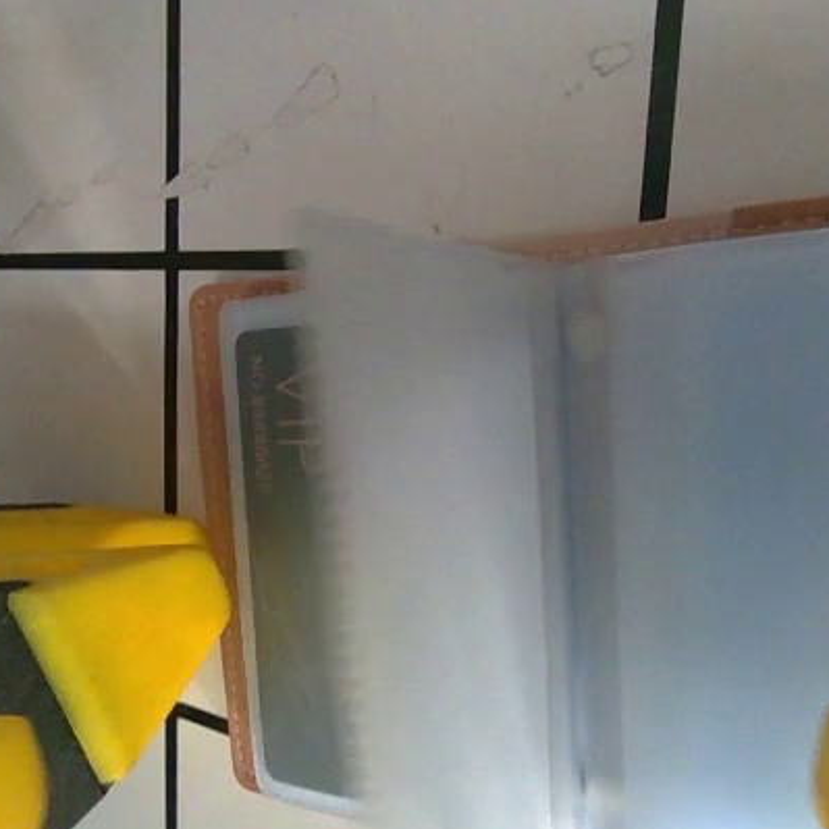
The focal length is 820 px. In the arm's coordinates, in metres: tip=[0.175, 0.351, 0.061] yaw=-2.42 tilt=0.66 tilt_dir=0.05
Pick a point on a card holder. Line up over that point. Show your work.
Card holder: pixel (291, 591)
Going straight down, the gripper lands at: (554, 657)
Gap right in the picture ~ -0.049 m
Gap up in the picture ~ 0.006 m
Picture right, in the arm's axes = (cos(yaw), sin(yaw)) = (cos(-2.42), sin(-2.42)) = (-0.751, -0.661)
Picture up, in the arm's axes = (-sin(yaw), cos(yaw)) = (0.661, -0.751)
Move = gap right * picture right + gap up * picture up = -0.049 * (-0.751, -0.661) + 0.006 * (0.661, -0.751) = (0.041, 0.028) m
New position = tip + move = (0.175, 0.351) + (0.041, 0.028) = (0.216, 0.379) m
Length of the move = sqrt(0.041**2 + 0.028**2) = 0.050 m
Lined up to begin with (within 0.02 m)? 0.050 >= 0.02, so no
